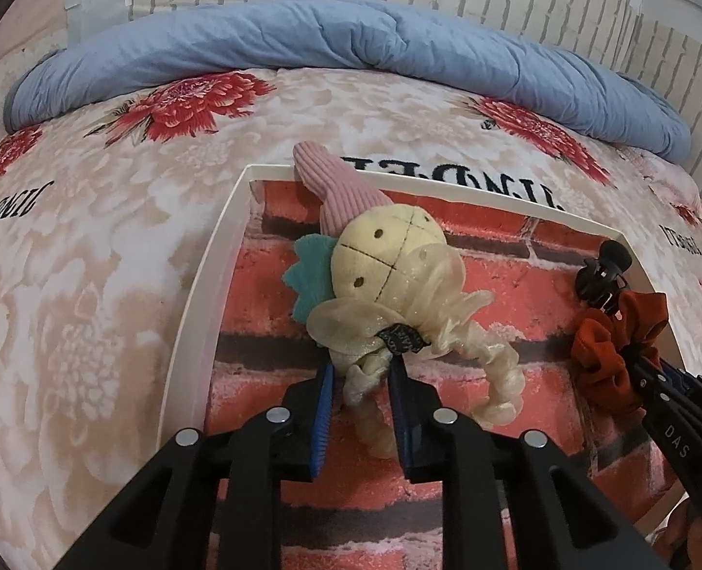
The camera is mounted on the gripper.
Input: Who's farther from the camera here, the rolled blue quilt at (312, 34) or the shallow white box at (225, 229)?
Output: The rolled blue quilt
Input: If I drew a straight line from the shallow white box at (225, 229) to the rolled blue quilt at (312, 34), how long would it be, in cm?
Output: 46.5 centimeters
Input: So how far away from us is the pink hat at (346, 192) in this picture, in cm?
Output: 14.4 centimeters
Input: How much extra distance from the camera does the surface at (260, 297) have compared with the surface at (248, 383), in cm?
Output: 2.7 centimeters
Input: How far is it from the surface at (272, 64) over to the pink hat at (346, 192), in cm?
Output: 46.1 centimeters
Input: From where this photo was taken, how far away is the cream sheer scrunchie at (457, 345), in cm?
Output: 11.1 centimeters
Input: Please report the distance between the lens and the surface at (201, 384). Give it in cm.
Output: 11.1 centimeters
